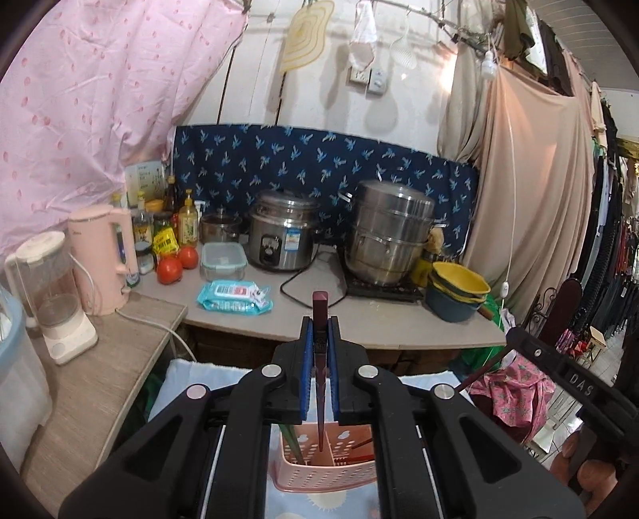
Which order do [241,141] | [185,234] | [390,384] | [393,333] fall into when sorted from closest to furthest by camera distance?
[390,384] < [393,333] < [185,234] < [241,141]

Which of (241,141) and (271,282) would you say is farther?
(241,141)

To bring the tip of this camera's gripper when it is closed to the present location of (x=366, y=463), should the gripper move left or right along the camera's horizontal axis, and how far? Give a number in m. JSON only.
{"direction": "right", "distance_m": 0.054}

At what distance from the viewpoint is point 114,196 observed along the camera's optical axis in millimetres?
615

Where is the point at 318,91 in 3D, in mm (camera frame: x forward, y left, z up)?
(952, 6, 781)

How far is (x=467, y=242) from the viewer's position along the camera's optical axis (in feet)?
3.37

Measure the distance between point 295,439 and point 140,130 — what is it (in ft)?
3.40

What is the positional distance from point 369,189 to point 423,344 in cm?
49.5

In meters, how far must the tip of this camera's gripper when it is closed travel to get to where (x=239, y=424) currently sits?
0.08

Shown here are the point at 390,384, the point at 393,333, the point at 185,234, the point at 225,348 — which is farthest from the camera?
the point at 185,234

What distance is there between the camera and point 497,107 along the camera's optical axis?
29.98 inches

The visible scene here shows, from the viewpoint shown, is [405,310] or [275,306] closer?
[275,306]

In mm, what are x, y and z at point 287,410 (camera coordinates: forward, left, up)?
(66, 10, -47)

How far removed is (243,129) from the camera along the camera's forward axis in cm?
90.8

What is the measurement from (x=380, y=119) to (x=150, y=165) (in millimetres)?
1065

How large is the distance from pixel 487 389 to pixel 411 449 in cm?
114.7

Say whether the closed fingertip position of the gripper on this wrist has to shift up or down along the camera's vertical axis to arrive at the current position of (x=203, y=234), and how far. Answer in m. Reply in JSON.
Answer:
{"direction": "up", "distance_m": 0.136}

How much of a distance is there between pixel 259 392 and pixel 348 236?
0.80m

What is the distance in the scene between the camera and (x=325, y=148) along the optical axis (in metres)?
0.96

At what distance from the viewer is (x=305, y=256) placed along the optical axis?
88.6cm

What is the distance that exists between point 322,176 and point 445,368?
3.216ft

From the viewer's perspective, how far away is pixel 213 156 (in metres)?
0.95

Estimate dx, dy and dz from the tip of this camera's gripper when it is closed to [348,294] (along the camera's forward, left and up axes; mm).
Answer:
(685, -97, -85)

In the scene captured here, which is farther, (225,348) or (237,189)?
(237,189)

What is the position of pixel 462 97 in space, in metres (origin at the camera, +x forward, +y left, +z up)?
(0.864, -0.704, 0.797)

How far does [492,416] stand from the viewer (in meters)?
0.67

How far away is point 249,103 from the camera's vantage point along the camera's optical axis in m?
0.95
